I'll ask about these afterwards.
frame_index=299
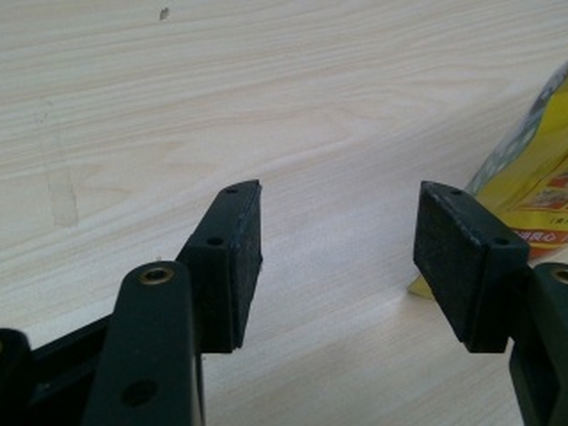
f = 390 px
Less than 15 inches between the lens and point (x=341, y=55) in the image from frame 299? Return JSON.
{"estimate": true}

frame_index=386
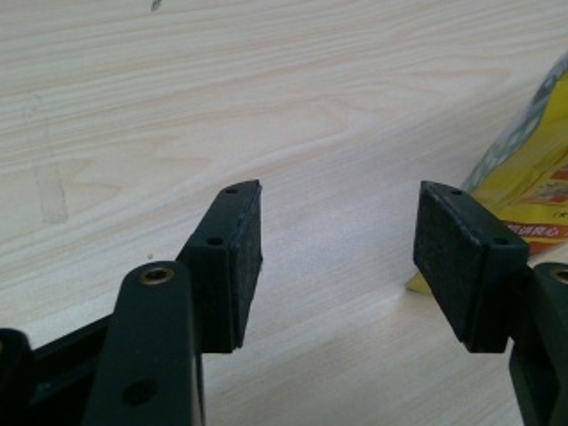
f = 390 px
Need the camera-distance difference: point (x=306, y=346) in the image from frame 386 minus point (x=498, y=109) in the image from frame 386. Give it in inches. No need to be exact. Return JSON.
{"estimate_in": -3}

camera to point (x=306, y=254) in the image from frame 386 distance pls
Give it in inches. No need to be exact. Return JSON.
{"estimate_in": 6}

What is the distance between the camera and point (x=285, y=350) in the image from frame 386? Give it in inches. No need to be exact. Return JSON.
{"estimate_in": 5}

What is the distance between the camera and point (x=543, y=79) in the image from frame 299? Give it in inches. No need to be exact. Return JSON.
{"estimate_in": 10}

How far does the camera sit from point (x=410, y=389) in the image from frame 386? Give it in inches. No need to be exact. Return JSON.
{"estimate_in": 5}

